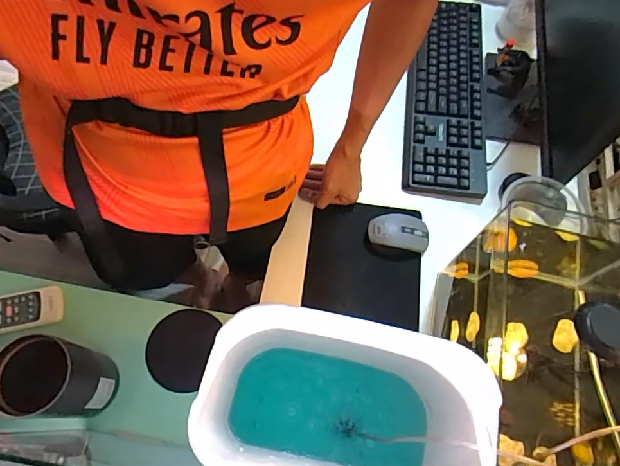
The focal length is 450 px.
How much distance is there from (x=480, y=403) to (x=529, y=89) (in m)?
0.623

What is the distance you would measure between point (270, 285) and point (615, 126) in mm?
494

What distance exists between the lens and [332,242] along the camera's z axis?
709mm

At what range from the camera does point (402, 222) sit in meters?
0.702

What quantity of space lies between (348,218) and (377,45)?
0.895 ft

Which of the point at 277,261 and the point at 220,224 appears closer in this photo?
the point at 220,224

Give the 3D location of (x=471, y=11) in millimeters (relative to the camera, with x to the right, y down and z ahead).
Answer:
(324, -444, 897)

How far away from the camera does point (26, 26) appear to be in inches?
12.44

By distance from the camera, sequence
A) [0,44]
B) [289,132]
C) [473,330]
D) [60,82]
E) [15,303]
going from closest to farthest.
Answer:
[0,44], [60,82], [289,132], [473,330], [15,303]

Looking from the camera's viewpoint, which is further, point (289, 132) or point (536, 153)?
point (536, 153)

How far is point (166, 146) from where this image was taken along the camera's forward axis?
1.429 feet

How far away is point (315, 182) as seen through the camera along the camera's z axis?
0.723 m

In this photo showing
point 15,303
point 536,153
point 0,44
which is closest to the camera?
point 0,44

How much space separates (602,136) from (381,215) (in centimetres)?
30.8

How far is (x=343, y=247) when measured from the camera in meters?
0.705

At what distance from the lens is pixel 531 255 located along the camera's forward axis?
2.127 ft

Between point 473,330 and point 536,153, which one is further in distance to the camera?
point 536,153

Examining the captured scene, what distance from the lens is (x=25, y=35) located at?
1.051ft

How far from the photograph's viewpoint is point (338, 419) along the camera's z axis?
557mm

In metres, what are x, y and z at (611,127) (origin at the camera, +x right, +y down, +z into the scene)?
(0.366, -0.128, 0.543)

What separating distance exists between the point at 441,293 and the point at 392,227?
126mm

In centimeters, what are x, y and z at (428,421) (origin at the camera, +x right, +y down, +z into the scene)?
(14.6, 23.4, 55.2)

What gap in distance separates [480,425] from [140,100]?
423 millimetres
